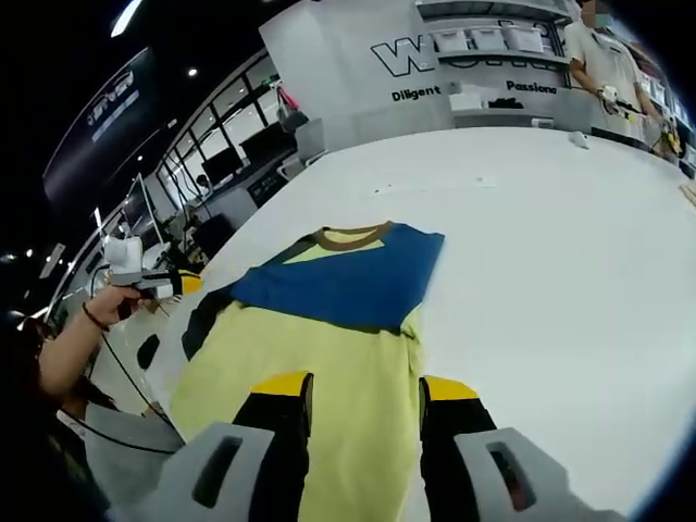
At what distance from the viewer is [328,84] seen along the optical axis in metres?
1.855

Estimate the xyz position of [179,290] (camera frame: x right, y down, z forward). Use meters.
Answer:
(-0.306, 0.031, 0.297)

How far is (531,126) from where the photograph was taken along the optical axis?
123.4 cm

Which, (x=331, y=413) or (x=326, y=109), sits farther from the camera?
(x=326, y=109)

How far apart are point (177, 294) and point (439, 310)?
397 mm

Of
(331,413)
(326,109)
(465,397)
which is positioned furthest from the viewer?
(326,109)

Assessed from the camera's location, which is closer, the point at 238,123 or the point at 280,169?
the point at 280,169

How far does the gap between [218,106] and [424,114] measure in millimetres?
4107

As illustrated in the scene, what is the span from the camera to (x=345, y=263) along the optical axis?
0.331m

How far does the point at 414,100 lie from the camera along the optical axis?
1.927 m

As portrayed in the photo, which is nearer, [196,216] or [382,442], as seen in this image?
[382,442]

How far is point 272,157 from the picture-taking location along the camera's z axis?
2253 mm

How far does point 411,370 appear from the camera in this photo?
0.611 feet

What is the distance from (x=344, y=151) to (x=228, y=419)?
3.604ft

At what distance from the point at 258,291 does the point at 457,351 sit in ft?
1.000

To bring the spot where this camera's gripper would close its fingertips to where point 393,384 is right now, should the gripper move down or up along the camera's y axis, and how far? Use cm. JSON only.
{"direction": "down", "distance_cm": 4.1}

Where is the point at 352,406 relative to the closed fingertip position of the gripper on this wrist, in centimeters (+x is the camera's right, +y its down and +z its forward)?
(-1.9, 6.4, 5.4)

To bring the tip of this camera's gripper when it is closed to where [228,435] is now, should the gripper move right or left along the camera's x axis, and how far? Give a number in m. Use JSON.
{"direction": "left", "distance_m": 0.053}

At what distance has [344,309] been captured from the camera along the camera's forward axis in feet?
0.874

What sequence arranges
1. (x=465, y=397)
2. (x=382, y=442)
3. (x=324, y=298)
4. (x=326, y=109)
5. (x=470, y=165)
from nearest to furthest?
(x=465, y=397), (x=382, y=442), (x=324, y=298), (x=470, y=165), (x=326, y=109)

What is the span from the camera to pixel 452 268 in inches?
10.33

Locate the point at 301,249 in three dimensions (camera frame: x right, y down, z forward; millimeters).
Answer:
(-108, -42, 405)

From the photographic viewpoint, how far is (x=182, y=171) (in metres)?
3.876

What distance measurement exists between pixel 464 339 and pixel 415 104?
115.6 cm

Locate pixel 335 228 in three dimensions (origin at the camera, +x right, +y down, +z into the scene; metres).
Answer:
(-0.049, -0.083, 0.428)

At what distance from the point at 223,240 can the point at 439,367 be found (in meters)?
2.672

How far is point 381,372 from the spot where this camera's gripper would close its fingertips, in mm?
77
